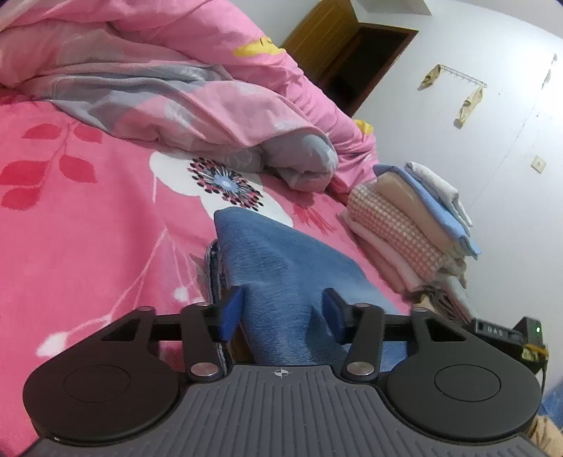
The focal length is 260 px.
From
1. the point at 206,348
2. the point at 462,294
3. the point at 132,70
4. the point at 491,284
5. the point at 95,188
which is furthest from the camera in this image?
the point at 491,284

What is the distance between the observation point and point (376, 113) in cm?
175.7

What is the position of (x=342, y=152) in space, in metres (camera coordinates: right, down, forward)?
(0.176, -0.232, 0.747)

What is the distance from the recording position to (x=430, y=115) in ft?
4.749

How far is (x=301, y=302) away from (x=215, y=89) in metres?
0.367

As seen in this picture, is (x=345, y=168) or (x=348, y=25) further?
(x=348, y=25)

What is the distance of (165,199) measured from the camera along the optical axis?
272 millimetres

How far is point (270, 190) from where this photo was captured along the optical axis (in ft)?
1.655

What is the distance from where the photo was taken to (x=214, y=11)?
295mm

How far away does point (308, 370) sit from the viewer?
0.200 feet

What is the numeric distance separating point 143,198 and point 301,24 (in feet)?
7.382

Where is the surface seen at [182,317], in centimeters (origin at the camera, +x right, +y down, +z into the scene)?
(-3.8, 3.3, 9.1)

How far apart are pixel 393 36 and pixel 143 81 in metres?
2.530

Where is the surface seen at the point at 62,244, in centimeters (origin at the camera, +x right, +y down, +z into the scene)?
(-15.2, 1.0, 13.4)

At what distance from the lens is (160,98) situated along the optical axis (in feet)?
1.020

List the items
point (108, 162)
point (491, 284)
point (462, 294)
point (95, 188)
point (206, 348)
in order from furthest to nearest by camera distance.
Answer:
point (491, 284) > point (462, 294) > point (108, 162) > point (95, 188) > point (206, 348)

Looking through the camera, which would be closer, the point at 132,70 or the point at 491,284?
the point at 132,70

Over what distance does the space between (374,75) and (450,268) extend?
2.048 meters

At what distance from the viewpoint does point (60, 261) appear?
4.90 inches

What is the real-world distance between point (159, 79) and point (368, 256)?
53.9 cm

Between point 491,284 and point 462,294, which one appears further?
point 491,284

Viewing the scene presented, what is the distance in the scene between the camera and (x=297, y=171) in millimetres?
537

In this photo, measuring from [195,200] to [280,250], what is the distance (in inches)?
6.73
